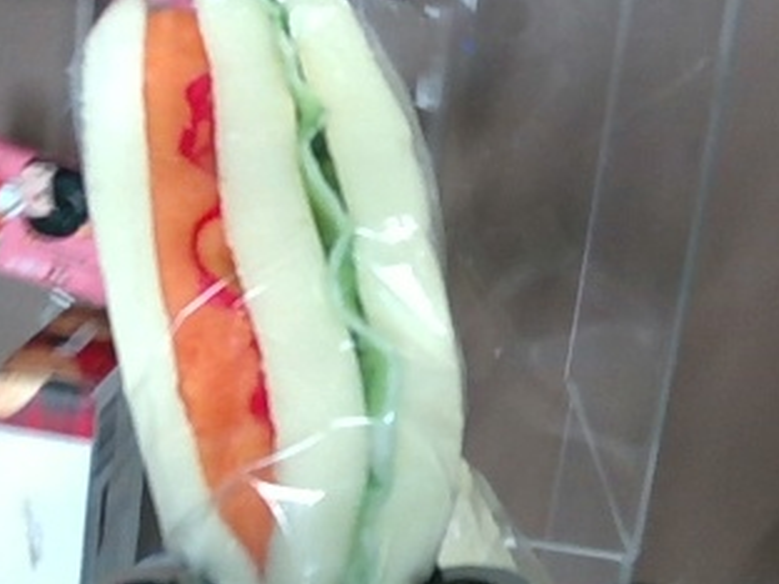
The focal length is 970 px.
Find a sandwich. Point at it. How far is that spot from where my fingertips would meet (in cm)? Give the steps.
Where the fingertips would meet: at (330, 519), depth ≈ 15.5 cm
Sandwich: at (255, 163), depth ≈ 13.1 cm
Ahead = object depth - fingertip depth = 13.1 - 15.5 = -2.4 cm
Right of the fingertips ≈ -0.8 cm
Down from the fingertips ≈ -5.7 cm
Distance = √(ahead² + right² + down²) = √((-2.4)² + (-0.8)² + (-5.7)²) = 6.2 cm
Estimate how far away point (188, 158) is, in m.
0.132
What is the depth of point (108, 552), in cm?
37.4
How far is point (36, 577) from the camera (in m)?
0.350
